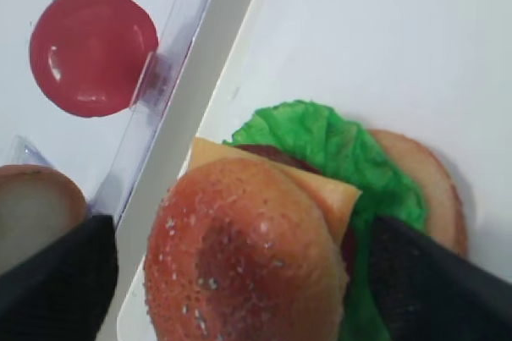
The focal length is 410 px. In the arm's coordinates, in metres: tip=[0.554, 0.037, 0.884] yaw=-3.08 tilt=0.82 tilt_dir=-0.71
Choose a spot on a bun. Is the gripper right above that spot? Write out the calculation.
Bun: pixel (245, 278)
Going straight down, the gripper lands at: (264, 238)
Offset right in the image ≈ -0.006 m
Offset up in the image ≈ -0.013 m
Image right, in the arm's axes = (cos(yaw), sin(yaw)) = (cos(-3.08), sin(-3.08)) = (-0.998, -0.062)
Image up, in the arm's axes = (-sin(yaw), cos(yaw)) = (0.062, -0.998)
Move = offset right * image right + offset up * image up = -0.006 * (-0.998, -0.062) + (-0.013) * (0.062, -0.998) = (0.005, 0.013) m
Target = tip + move = (0.554, 0.037) + (0.005, 0.013) = (0.559, 0.050) m
Length of the move = sqrt(0.005^2 + 0.013^2) = 0.014 m
Lined up (within 0.02 m)? 0.014 < 0.02, so yes
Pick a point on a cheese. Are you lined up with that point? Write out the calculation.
Cheese: pixel (336, 197)
Going straight down, the gripper lands at: (264, 238)
Offset right in the image ≈ 0.015 m
Offset up in the image ≈ 0.013 m
Image right, in the arm's axes = (cos(yaw), sin(yaw)) = (cos(-3.08), sin(-3.08)) = (-0.998, -0.062)
Image up, in the arm's axes = (-sin(yaw), cos(yaw)) = (0.062, -0.998)
Move = offset right * image right + offset up * image up = 0.015 * (-0.998, -0.062) + 0.013 * (0.062, -0.998) = (-0.014, -0.014) m
Target = tip + move = (0.554, 0.037) + (-0.014, -0.014) = (0.540, 0.023) m
Length of the move = sqrt((-0.014)^2 + (-0.014)^2) = 0.01980 m
Lined up (within 0.02 m)? 0.01980 < 0.02, so yes
